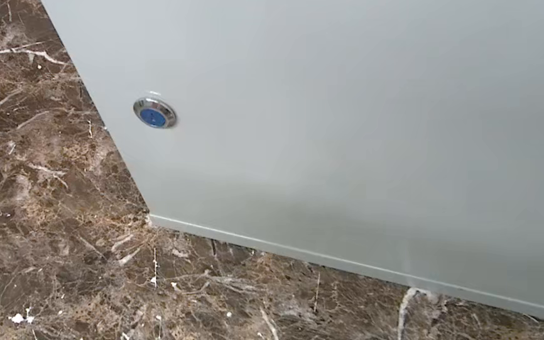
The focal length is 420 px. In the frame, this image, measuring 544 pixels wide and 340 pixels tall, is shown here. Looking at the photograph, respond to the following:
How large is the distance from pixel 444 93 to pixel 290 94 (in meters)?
0.064

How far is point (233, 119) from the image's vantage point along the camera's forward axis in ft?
0.771

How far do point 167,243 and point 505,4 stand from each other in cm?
31.0

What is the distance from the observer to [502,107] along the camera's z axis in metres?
0.198

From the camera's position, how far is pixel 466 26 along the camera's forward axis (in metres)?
0.166

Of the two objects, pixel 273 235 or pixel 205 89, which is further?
pixel 273 235

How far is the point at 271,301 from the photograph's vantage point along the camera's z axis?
0.364 metres

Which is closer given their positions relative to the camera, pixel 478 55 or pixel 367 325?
pixel 478 55

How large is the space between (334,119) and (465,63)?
6.0 centimetres

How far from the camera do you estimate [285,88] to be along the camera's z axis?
0.681ft

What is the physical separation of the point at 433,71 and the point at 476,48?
0.66 inches

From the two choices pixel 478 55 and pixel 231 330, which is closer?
pixel 478 55

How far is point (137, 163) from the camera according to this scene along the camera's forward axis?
0.299 m

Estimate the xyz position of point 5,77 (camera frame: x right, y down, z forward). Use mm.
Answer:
(-341, -112, 485)

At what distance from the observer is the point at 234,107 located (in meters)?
0.226

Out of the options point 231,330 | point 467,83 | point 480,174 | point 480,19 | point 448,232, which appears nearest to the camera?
point 480,19

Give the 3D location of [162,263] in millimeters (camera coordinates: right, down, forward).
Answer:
(-102, 81, 376)

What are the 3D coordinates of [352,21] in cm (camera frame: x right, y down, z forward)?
(2.8, -5.3, 17.0)

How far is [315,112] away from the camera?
8.60 inches

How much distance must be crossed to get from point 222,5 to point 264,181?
0.134m

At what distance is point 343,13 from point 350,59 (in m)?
0.023

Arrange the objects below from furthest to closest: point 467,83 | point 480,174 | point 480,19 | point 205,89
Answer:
point 480,174
point 205,89
point 467,83
point 480,19

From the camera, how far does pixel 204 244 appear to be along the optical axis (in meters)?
0.386
